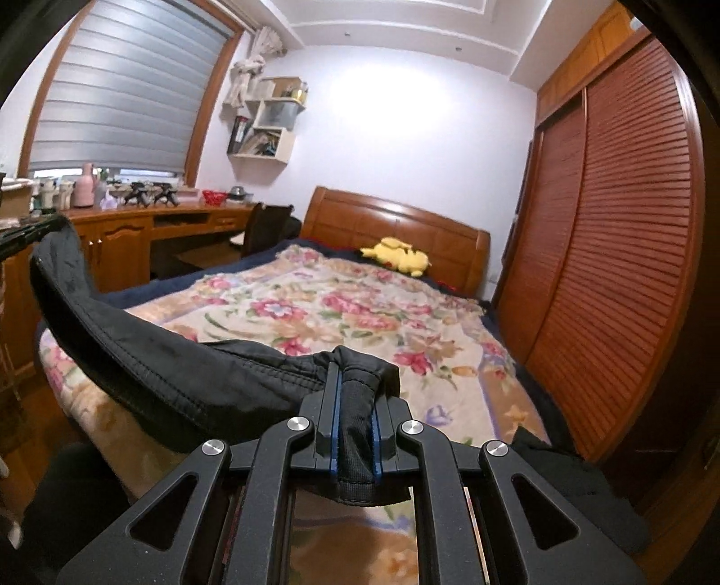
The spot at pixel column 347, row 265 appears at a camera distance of 1.80 metres.
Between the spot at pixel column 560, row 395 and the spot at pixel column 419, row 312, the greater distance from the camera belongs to the spot at pixel column 419, row 312.
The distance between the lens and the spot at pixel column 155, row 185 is 1.39 metres.
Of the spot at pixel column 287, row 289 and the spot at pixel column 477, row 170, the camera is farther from the spot at pixel column 477, row 170.
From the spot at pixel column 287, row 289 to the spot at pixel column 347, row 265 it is 0.65 metres.
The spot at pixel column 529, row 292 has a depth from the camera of 1.22 metres.
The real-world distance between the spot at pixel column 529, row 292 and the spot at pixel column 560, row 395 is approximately 0.68 metres.
